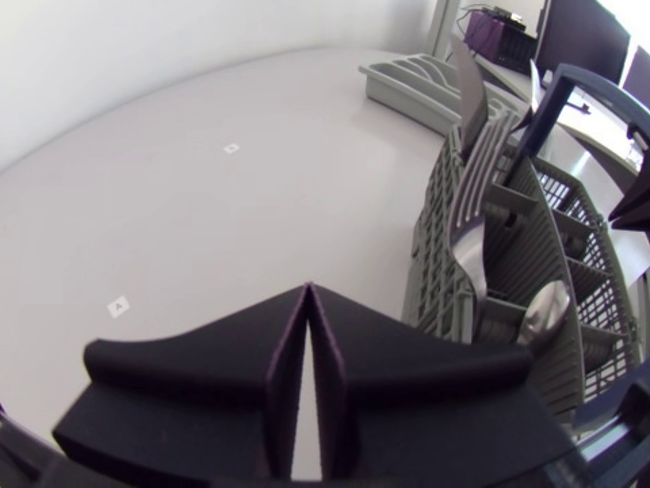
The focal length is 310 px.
Tell me how far into the scene point column 339, row 138 sits, measured from the camera.
Answer: Roughly 397 millimetres
Please report the distance between the lens and point column 313, row 247.
Answer: Roughly 277 millimetres
Depth of point column 145, row 69 from the viewer?
Answer: Roughly 416 millimetres
Roughly how far is point column 420, row 124 from point column 339, row 138 in the actual scene?
Answer: Roughly 164 millimetres
Estimate how far from the lens point column 420, row 124 is.
Answer: Roughly 464 millimetres
